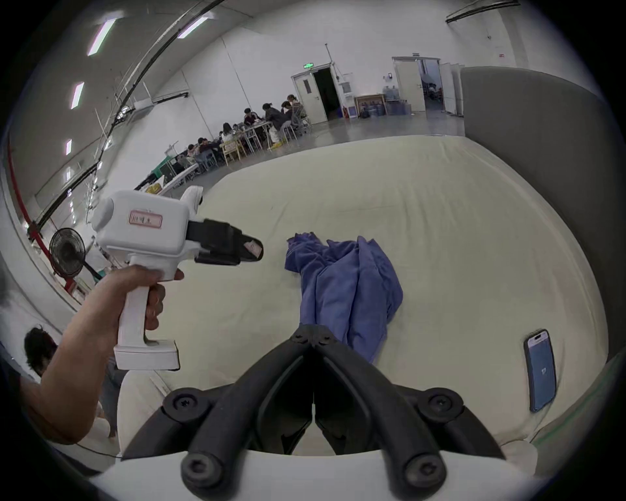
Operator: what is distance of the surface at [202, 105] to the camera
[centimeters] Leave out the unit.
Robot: 575
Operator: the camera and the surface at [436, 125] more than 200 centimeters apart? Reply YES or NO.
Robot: YES
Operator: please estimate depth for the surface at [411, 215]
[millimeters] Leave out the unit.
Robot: 460
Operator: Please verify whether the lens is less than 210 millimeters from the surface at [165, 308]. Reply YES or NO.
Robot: NO
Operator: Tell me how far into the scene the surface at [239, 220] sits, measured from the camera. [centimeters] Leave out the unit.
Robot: 73
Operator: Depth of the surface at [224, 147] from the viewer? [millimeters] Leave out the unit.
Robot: 4617
